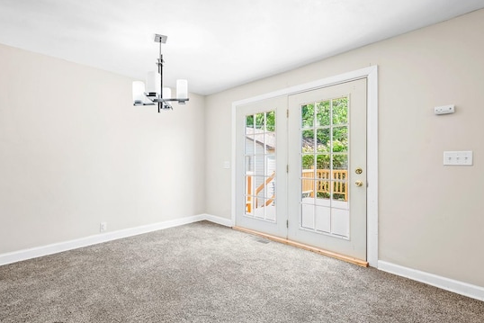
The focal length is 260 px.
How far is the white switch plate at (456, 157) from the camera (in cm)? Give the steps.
Endpoints: (443, 158), (472, 158)
True size ≈ 27.2 cm
Size in pixels = 472 − 443 = 29 px
Depth = focal length × true size / size in pixels = 260 × 27.2 / 29 = 243.9 cm
